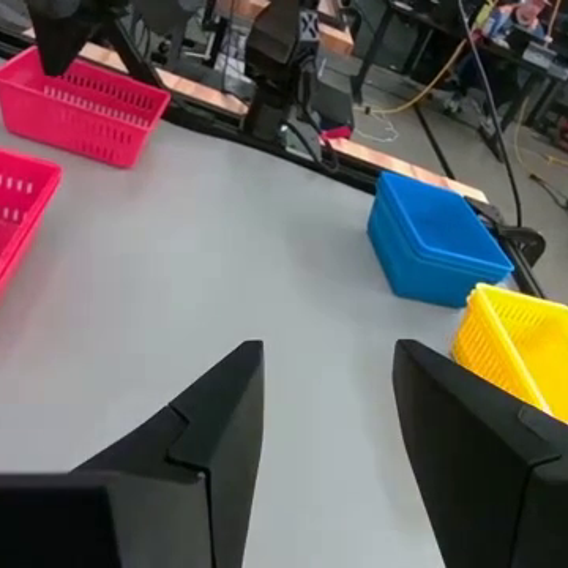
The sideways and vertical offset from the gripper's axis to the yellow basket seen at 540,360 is 0.224 meters right and 0.187 meters down.
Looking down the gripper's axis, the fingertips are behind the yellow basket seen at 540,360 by 0.337 meters.
